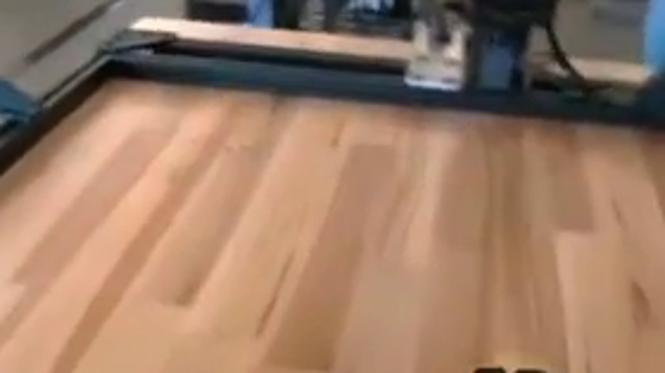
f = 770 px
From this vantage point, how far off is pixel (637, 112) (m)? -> 0.704 metres
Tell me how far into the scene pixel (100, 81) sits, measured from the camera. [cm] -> 76.4 centimetres
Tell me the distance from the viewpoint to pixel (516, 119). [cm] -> 71.7 centimetres
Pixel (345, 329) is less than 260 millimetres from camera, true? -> nope
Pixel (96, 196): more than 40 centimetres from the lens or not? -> yep
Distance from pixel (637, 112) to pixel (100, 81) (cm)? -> 50.1 centimetres
